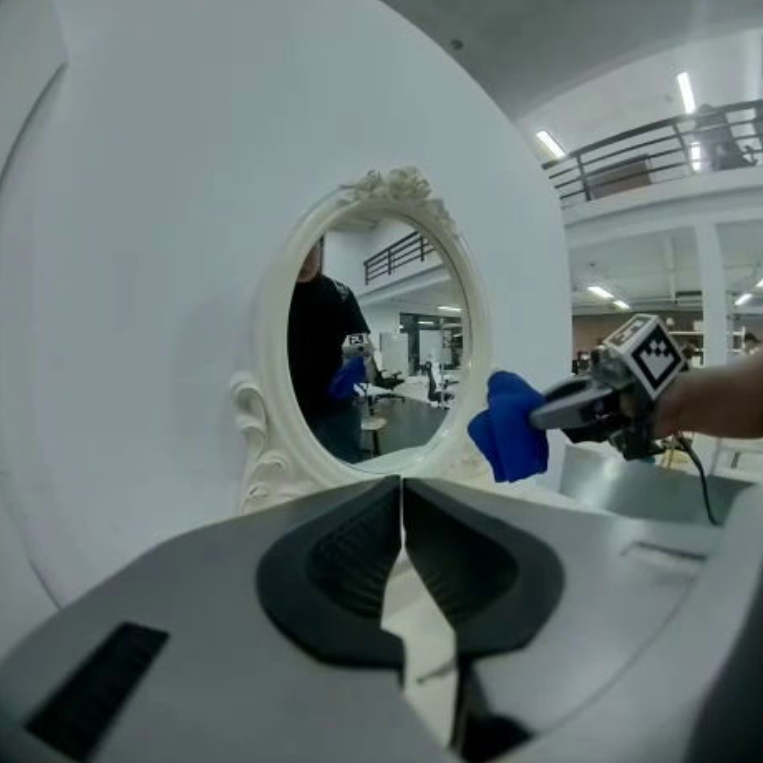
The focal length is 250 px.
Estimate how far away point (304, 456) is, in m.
0.398
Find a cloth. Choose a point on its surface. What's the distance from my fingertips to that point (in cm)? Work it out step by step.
Where the fingertips would meet: at (411, 469), depth ≈ 11.0 cm
Cloth: at (511, 425), depth ≈ 27.9 cm
Ahead = object depth - fingertip depth = 27.9 - 11.0 = 16.9 cm
Right of the fingertips ≈ 13.3 cm
Down from the fingertips ≈ 3.3 cm
Total distance = √(ahead² + right² + down²) = √(16.9² + 13.3² + 3.3²) = 21.8 cm
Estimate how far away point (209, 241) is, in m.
0.336
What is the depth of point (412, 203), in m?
0.502
